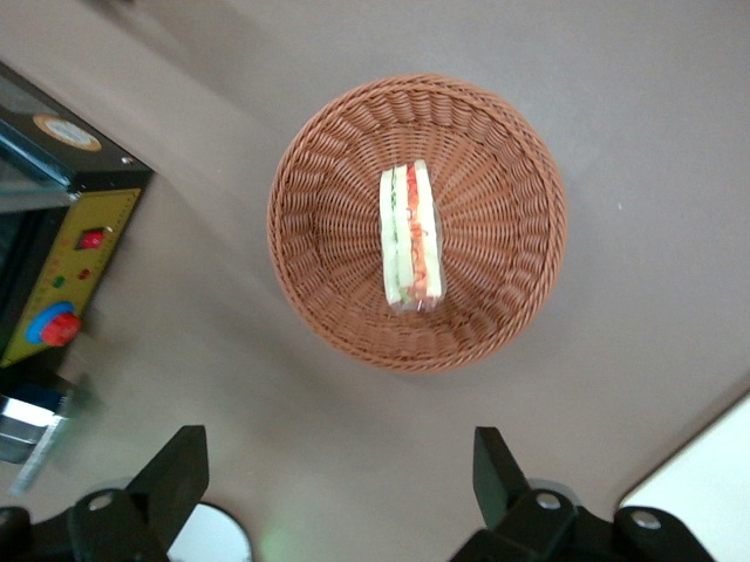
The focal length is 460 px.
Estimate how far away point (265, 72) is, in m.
0.479
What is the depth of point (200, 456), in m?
0.146
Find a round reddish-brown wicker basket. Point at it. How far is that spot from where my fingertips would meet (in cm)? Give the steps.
Where the fingertips would meet: at (344, 432), depth ≈ 16.3 cm
Round reddish-brown wicker basket: at (493, 172), depth ≈ 45.9 cm
Forward = object depth - fingertip depth = 45.9 - 16.3 = 29.6 cm
Right of the fingertips ≈ 12.9 cm
Down from the fingertips ≈ -16.8 cm
Total distance = √(forward² + right² + down²) = √(29.6² + 12.9² + (-16.8)²) = 36.4 cm
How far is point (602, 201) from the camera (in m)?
0.463
